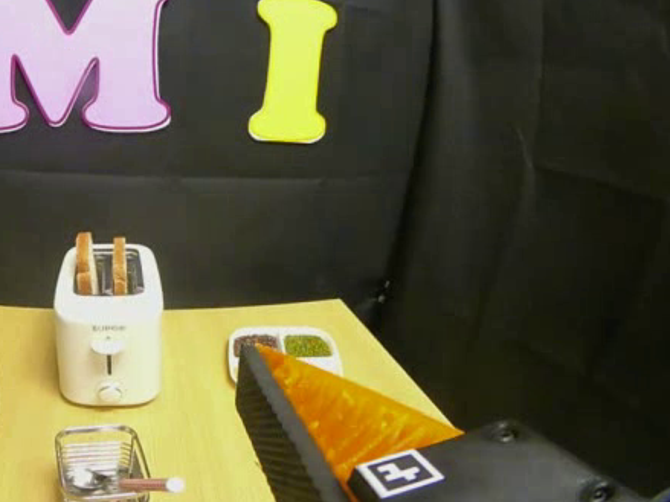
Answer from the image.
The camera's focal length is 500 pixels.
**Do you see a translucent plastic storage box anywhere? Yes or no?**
no

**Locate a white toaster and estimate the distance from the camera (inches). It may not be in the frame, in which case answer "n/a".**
<110, 324>, 18.4 inches

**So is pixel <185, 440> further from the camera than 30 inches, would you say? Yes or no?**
no

